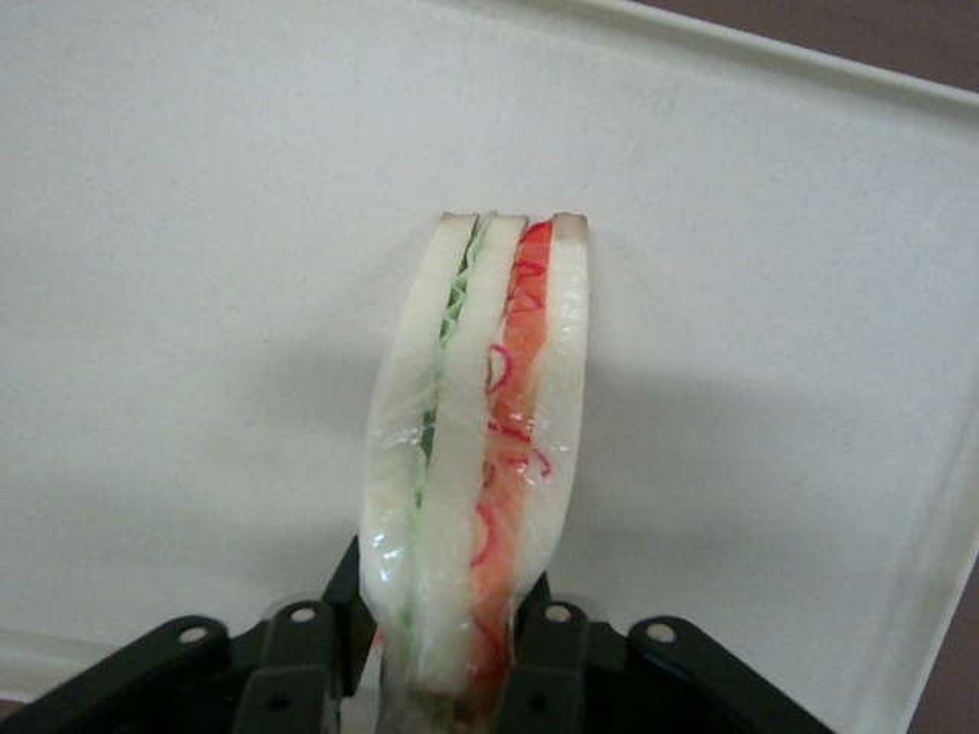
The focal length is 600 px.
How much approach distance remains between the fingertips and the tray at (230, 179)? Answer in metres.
0.040 meters.
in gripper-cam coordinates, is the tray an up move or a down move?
Up.
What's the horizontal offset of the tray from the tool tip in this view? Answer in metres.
Left by 0.070 meters.
